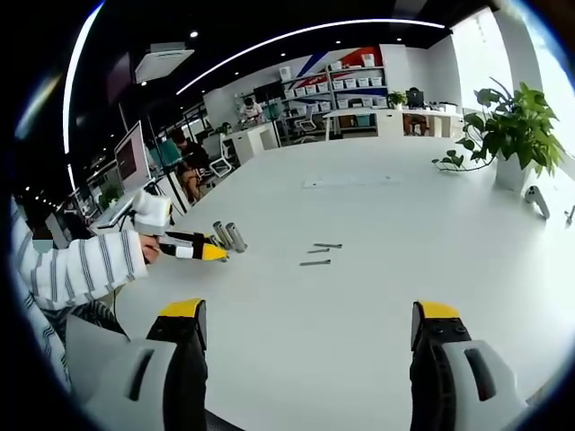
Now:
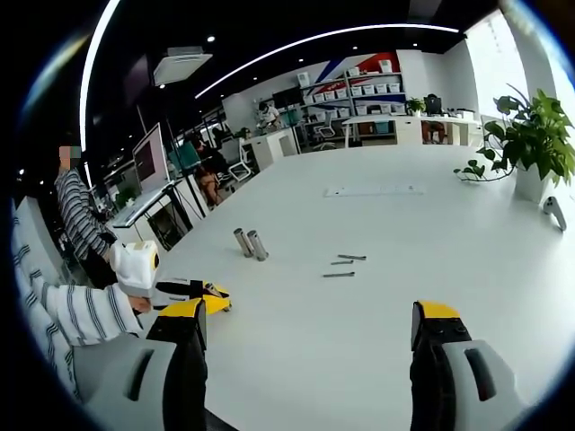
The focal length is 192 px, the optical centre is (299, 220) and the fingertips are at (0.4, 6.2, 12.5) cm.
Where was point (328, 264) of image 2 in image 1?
[305, 252]
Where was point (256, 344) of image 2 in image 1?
[238, 335]
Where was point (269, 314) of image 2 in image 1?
[250, 305]
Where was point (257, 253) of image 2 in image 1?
[236, 245]
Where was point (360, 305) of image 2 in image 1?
[337, 293]
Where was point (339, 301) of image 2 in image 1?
[315, 289]
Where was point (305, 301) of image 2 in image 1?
[283, 290]
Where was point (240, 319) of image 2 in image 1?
[223, 312]
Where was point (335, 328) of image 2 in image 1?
[313, 315]
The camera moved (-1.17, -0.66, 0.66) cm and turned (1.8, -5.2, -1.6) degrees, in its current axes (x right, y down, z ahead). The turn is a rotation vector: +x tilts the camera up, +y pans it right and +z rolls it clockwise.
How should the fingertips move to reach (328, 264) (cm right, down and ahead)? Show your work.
In image 1: (305, 252)
Lens distortion: small
Without the rotation = (305, 252) rotated by (-1.8, 5.2, 1.6) degrees = (322, 259)
Parallax in x = 322 - 328 = -6 px, too small to triangulate
Depth by eye ≈ 33.0 cm
Right of the camera ≈ 5.1 cm
Down from the camera ≈ 7.7 cm
From the fingertips = (right, down, depth) - fingertips = (5.1, 7.7, 33.0) - (0.4, 6.2, 12.5) = (4.7, 1.5, 20.5) cm
Between the fingers? no
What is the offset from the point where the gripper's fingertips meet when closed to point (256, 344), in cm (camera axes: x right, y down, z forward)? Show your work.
In image 1: (238, 335)
Lens distortion: too large to triangulate
Depth by eye ≈ 22.4 cm
Right of the camera ≈ -6.1 cm
Down from the camera ≈ 17.5 cm
From the fingertips = (right, down, depth) - fingertips = (-6.1, 17.5, 22.4) - (0.4, 6.2, 12.5) = (-6.5, 11.3, 9.9) cm
Between the fingers? no
